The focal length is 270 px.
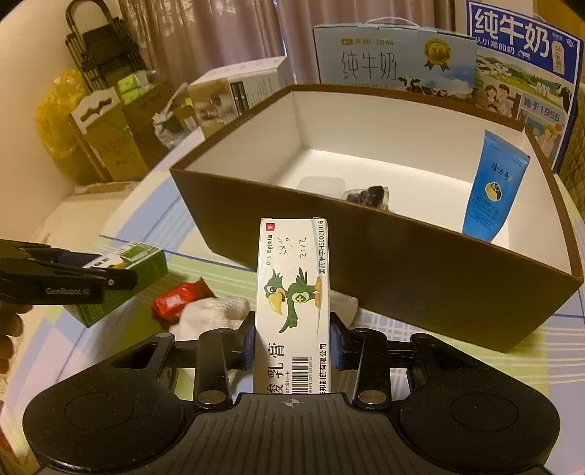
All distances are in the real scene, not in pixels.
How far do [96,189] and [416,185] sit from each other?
4.691 ft

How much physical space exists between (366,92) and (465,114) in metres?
0.134

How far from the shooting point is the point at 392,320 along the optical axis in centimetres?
22.8

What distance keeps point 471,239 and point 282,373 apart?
0.120m

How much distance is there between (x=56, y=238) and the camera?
0.932 m

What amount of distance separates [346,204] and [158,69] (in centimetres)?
190.3

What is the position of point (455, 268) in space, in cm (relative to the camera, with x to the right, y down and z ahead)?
(10.1, 1.0, 14.8)

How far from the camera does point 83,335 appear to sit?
257 millimetres

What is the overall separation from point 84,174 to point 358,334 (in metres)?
1.648

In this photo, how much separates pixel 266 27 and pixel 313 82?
39.6 centimetres

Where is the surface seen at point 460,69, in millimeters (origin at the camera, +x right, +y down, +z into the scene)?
(276, -300, 309)

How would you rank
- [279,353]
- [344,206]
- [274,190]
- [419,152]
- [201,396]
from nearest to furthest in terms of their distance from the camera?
1. [201,396]
2. [279,353]
3. [344,206]
4. [274,190]
5. [419,152]

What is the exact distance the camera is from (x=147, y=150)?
1001 millimetres

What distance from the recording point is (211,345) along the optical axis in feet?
0.275

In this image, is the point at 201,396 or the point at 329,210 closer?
the point at 201,396

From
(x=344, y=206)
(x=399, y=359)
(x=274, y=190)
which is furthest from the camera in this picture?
(x=274, y=190)

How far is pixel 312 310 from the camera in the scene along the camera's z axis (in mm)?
124

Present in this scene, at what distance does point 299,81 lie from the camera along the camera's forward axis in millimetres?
1220

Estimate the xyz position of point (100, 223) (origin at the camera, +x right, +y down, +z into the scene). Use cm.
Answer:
(-78.3, -12.2, 91.8)

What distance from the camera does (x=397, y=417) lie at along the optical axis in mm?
51

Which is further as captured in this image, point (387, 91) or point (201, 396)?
point (387, 91)

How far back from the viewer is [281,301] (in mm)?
126
